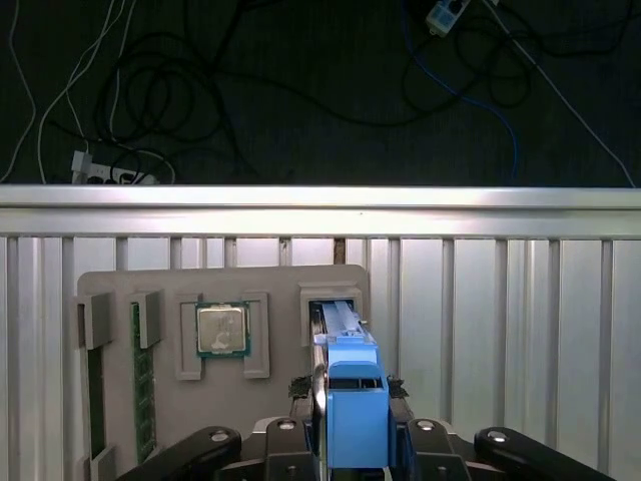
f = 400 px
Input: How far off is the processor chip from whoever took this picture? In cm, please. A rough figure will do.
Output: Somewhere near 27 centimetres.
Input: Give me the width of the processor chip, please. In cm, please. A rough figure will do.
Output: Best guess: 3 centimetres.
